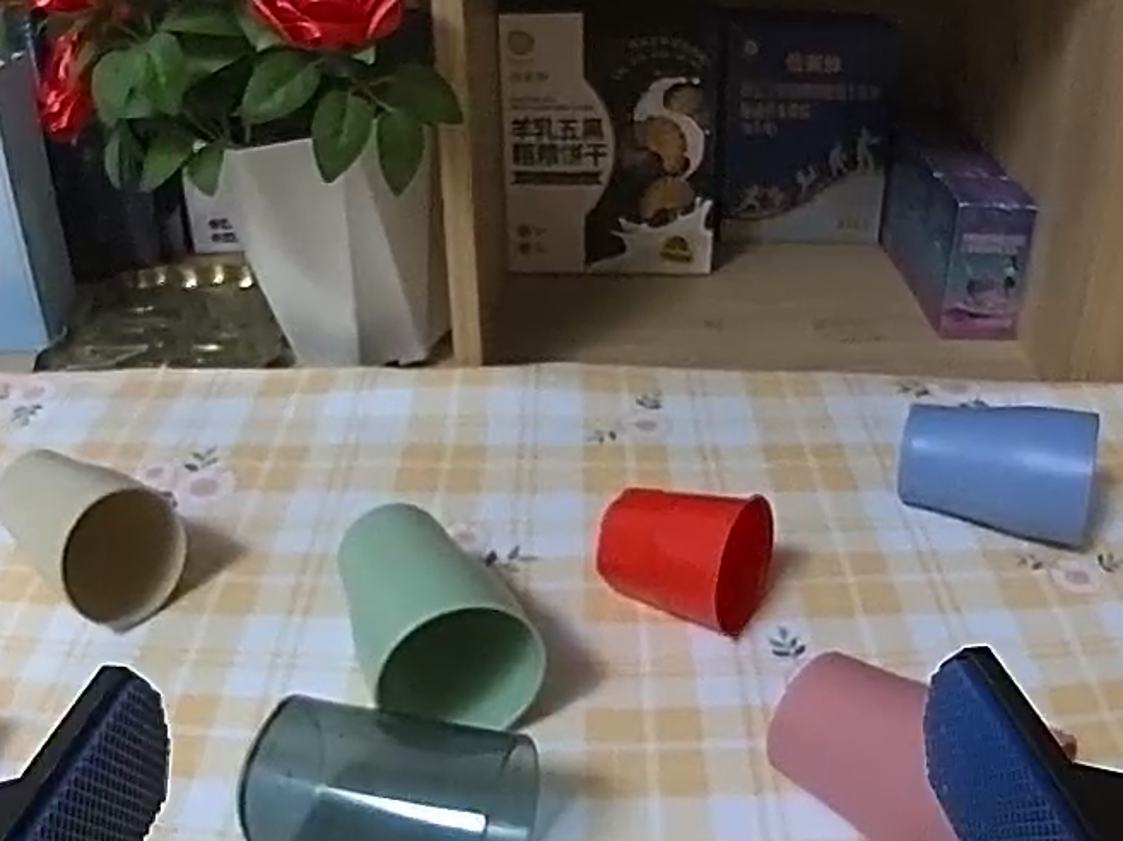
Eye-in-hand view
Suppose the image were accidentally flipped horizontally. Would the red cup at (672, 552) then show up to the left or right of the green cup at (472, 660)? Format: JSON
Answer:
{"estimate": "left"}
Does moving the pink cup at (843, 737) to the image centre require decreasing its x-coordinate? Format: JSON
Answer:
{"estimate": "yes"}
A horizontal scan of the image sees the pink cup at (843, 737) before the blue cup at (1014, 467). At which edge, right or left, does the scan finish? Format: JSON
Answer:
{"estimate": "right"}
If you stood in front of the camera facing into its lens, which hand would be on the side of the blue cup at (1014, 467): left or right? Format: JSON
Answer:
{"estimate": "left"}
